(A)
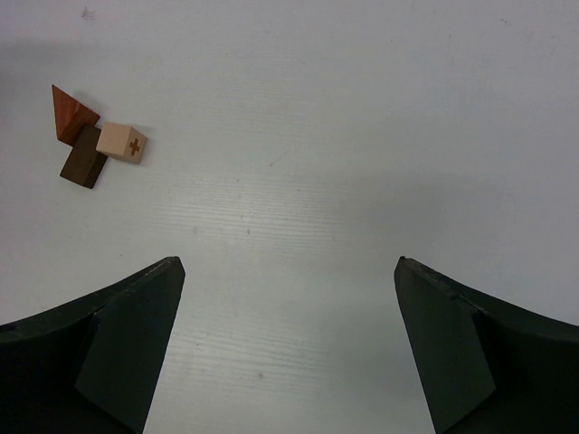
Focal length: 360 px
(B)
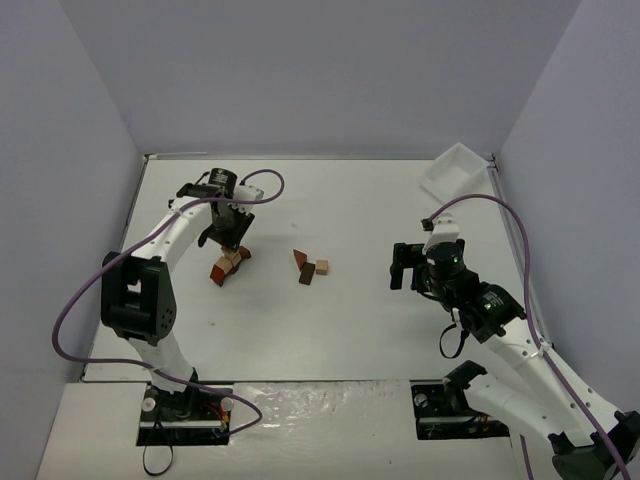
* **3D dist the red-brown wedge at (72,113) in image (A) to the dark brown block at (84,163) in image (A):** 4.8 cm
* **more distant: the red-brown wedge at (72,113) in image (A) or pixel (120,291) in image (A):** The red-brown wedge at (72,113) in image (A)
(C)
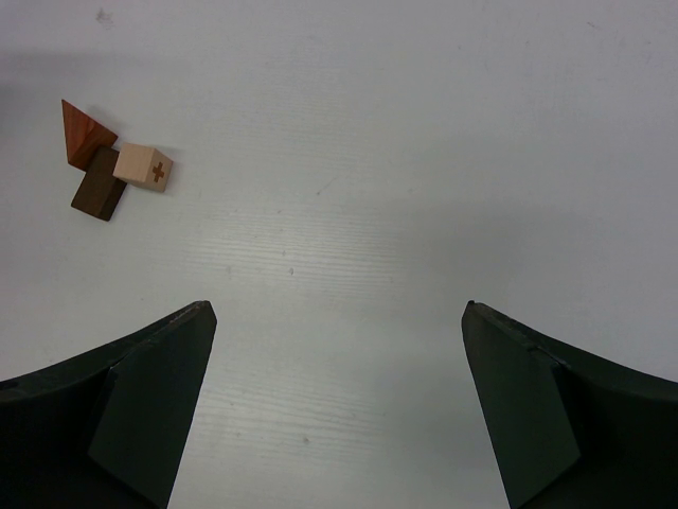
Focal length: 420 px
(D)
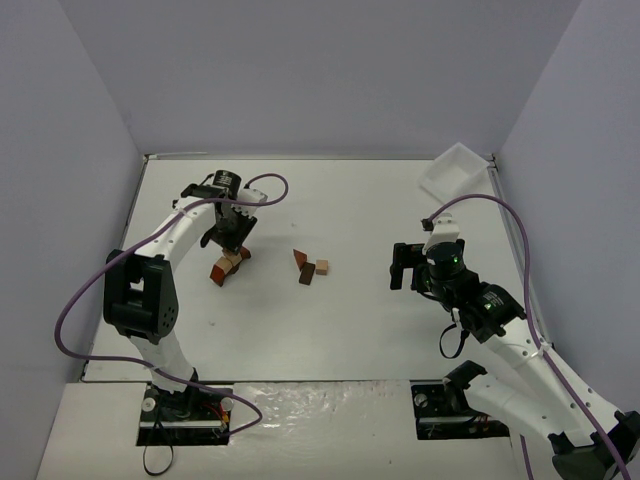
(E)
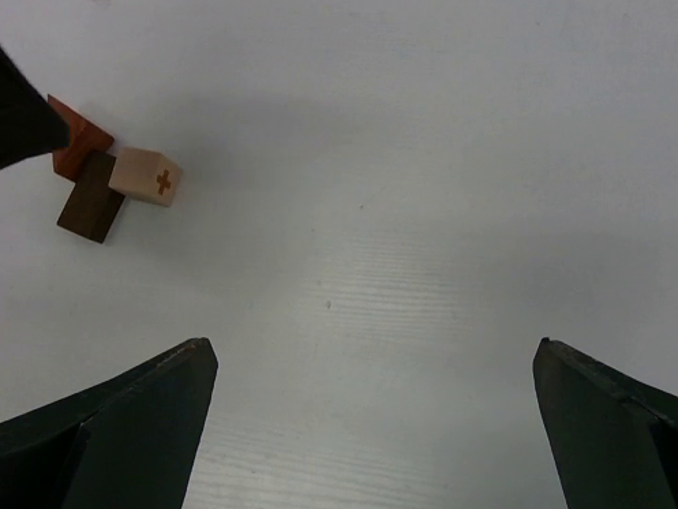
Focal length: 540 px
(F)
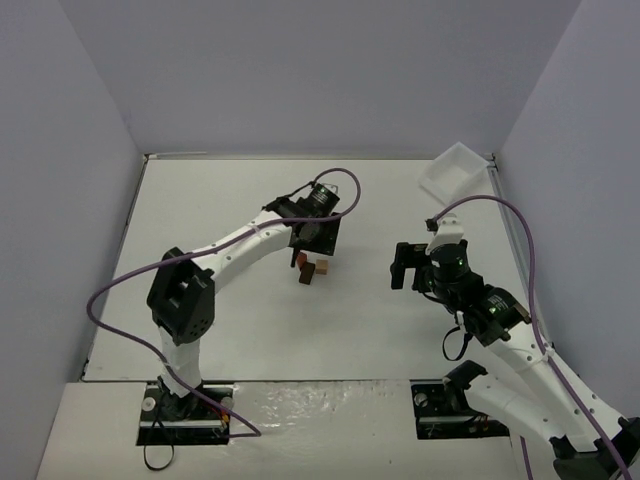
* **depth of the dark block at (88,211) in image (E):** 37.7 cm
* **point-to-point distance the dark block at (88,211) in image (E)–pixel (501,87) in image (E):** 29.1 cm
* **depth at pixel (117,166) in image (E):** 36.2 cm
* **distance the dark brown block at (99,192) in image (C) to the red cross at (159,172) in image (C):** 5.5 cm
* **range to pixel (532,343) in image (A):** 6.4 cm
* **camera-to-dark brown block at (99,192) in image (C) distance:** 34.8 cm
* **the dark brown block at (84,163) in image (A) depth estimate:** 34.8 cm
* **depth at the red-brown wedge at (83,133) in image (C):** 34.1 cm
